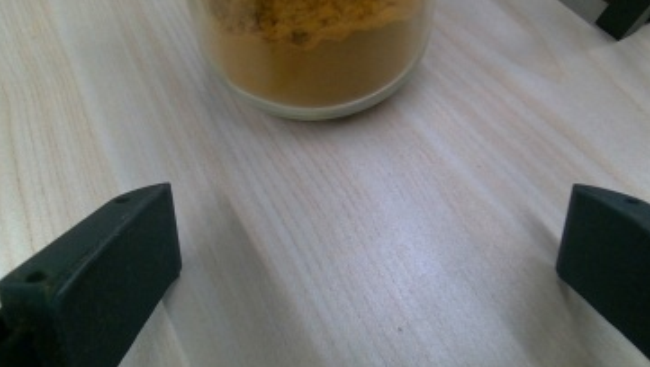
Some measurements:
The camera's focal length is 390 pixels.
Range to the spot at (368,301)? 0.099 m
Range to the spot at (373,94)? 0.113 m
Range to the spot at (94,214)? 0.071 m
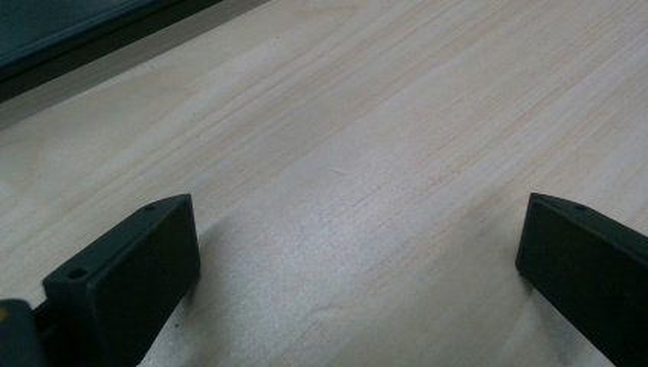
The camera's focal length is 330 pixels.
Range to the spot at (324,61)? 0.176 m
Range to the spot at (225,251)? 0.112 m
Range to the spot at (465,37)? 0.186 m
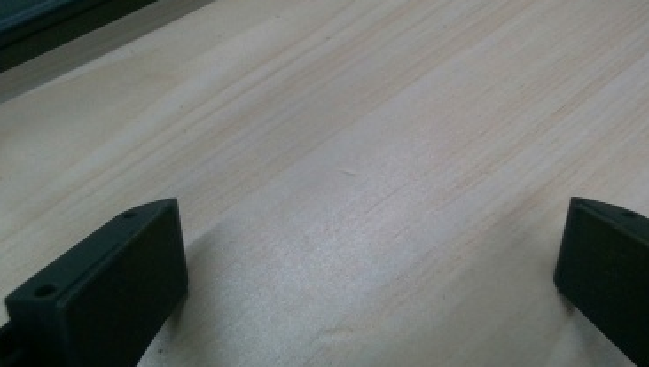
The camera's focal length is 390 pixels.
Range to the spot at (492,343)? 0.117 m
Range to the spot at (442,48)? 0.173 m
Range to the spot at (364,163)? 0.146 m
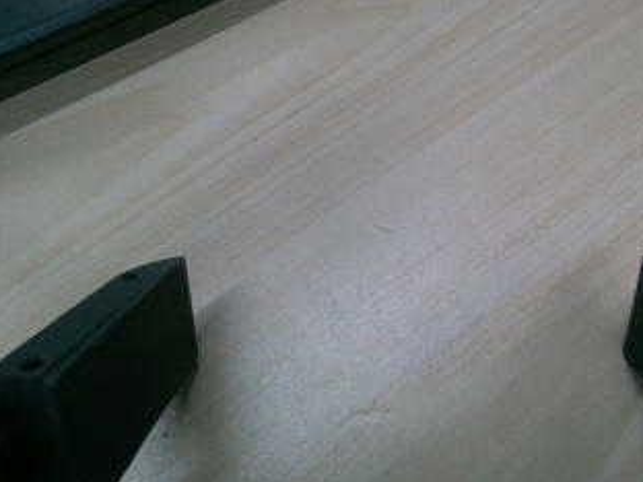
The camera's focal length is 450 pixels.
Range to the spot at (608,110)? 0.159 m
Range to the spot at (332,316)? 0.132 m
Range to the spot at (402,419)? 0.118 m
